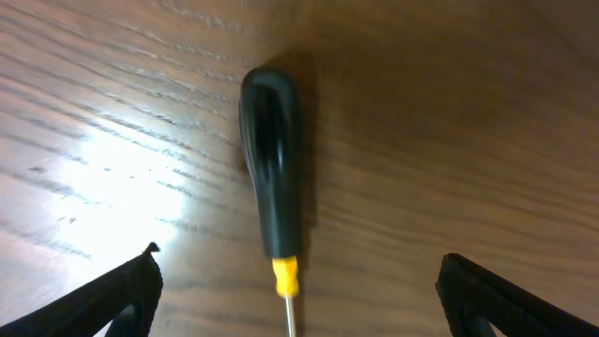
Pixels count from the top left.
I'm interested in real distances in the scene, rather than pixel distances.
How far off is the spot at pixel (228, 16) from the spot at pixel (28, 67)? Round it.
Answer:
8 cm
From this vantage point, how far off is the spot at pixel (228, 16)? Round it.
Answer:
11 cm
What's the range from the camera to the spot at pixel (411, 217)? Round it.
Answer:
14 cm
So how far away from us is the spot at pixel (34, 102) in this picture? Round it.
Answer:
12 cm
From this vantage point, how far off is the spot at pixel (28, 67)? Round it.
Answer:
11 cm
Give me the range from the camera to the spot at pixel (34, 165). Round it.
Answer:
13 cm
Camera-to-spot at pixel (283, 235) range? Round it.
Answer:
13 cm
